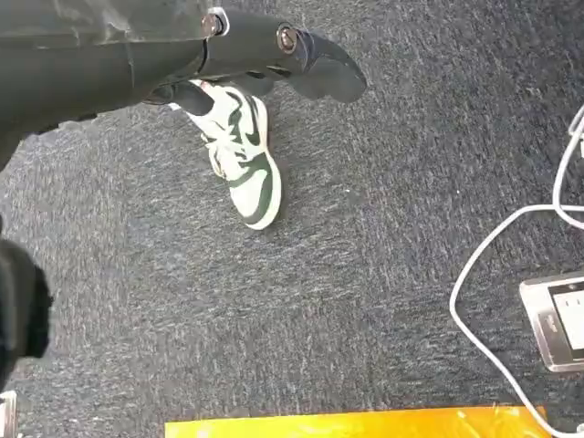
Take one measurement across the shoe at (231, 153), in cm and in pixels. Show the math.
Actual size ≈ 10.0 cm
Endpoints: (211, 163), (266, 137)
Size in the image = √((266 − 211)² + (163 − 137)²) = 61 px
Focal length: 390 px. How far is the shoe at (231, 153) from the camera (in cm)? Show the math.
Depth = focal length × actual size ÷ size in the image = 390 × 10.0 ÷ 61 = 63.9 cm
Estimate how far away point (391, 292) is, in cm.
53.0
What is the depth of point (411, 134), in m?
0.556
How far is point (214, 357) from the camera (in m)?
0.641
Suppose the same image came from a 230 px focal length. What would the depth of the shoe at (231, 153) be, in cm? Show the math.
Depth = focal length × actual size ÷ size in the image = 230 × 10.0 ÷ 61 = 37.7 cm
